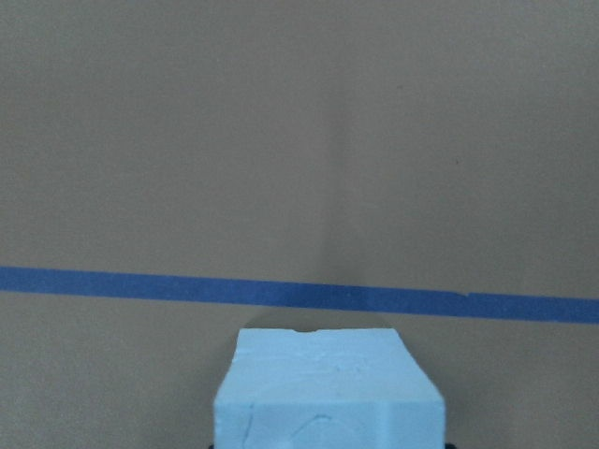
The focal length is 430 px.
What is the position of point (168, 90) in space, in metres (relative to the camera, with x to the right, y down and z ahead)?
(-0.050, -0.052, 0.165)

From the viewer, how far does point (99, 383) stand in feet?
0.58

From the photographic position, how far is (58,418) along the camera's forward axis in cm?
17.7

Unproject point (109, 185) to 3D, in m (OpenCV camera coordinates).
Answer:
(-0.074, -0.016, 0.169)

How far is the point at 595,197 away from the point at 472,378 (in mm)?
85

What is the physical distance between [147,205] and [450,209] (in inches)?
4.62

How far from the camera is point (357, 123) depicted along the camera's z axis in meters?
0.17

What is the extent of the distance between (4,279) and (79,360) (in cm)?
4.4

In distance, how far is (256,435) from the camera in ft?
0.37

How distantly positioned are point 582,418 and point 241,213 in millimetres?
160

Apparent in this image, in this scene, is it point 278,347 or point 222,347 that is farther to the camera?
point 222,347

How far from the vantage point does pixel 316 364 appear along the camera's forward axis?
13.8 cm

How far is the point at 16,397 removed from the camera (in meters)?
0.18

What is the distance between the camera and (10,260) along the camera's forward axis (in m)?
0.17

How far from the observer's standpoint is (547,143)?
0.17 m

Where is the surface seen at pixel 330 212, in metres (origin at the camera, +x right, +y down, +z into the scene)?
(0.012, -0.005, 0.168)

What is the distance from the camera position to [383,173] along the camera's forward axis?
167 millimetres

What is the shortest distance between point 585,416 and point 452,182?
0.360 feet
